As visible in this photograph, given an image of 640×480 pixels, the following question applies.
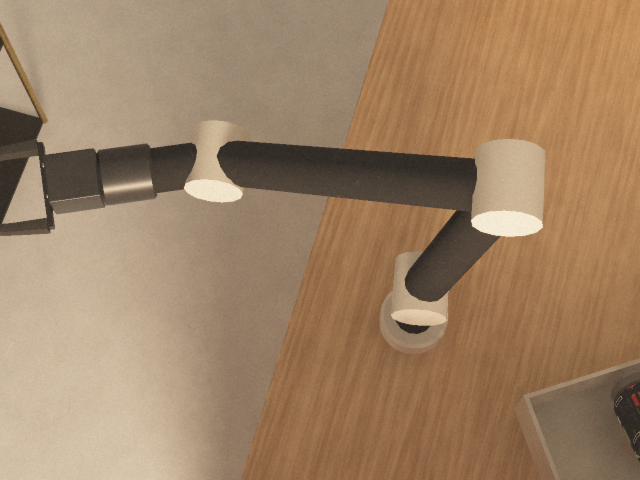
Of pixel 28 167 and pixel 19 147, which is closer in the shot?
pixel 19 147

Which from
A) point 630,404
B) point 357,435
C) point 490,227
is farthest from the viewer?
point 357,435

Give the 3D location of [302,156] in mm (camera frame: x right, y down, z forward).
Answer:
(-18, -84, 1240)

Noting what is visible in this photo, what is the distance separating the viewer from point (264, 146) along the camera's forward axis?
1.282 m

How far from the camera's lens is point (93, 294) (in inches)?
89.61

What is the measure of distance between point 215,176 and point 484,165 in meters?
0.327

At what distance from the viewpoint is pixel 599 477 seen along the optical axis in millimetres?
1484

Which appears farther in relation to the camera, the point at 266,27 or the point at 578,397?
the point at 266,27

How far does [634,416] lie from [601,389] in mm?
128

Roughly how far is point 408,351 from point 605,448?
10.49 inches

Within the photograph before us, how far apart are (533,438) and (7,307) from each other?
1165 mm

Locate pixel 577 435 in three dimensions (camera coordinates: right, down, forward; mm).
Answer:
(315, 239, 1501)

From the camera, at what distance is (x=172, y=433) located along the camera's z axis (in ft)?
7.179

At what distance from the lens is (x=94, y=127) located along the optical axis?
239.1cm

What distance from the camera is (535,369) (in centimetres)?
153.2

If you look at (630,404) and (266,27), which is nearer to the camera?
(630,404)

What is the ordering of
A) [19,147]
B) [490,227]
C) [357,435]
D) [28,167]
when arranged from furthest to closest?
[28,167]
[357,435]
[19,147]
[490,227]

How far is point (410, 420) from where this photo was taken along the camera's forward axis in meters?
1.511

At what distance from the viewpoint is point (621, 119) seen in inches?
64.91

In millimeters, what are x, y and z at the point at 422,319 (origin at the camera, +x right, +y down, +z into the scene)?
(118, 92, 1413)

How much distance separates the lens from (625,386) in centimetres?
142.7

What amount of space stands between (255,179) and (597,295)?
526 mm

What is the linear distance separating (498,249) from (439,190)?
47.1cm
